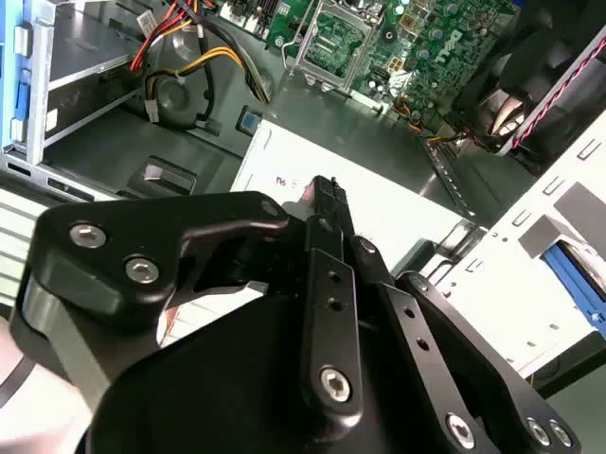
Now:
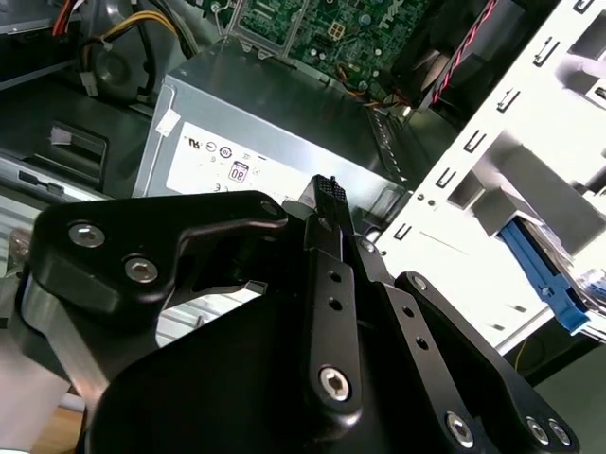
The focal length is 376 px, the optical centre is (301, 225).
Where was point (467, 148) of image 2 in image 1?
[545, 191]
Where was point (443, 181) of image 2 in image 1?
[519, 220]
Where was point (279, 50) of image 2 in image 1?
[341, 83]
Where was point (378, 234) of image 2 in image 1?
[450, 266]
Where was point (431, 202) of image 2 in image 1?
[504, 239]
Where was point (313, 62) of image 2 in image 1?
[370, 93]
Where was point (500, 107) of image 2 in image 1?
[581, 155]
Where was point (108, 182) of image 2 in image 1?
hidden
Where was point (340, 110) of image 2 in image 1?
[400, 141]
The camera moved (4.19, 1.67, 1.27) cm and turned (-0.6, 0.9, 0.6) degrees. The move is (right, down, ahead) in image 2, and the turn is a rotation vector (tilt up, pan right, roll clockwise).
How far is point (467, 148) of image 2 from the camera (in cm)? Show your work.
Same point in image 1: (545, 191)
Lens distortion: small
Corrected for the turn = (545, 191) rotated by (0.6, -0.9, -0.6) degrees = (537, 185)
Shift in x = 537 - 467 = 70 px
Pixels from centre = 537 - 301 = 236 px
Depth = (focal length * move right - pixels from centre * move ahead) / shift = (376 * 4.19 - 236 * 1.27) / 70 = (1575.44 - 299.72) / 70 = 1275.72 / 70 = 18.2 cm
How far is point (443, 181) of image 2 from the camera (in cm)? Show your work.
Same point in image 1: (519, 220)
Lens distortion: small
Corrected for the turn = (519, 220) rotated by (0.6, -0.9, -0.6) degrees = (511, 214)
Shift in x = 511 - 443 = 68 px
Pixels from centre = 511 - 301 = 210 px
Depth = (focal length * move right - pixels from centre * move ahead) / shift = (376 * 4.19 - 210 * 1.27) / 68 = (1575.44 - 266.7) / 68 = 1308.74 / 68 = 19.2 cm
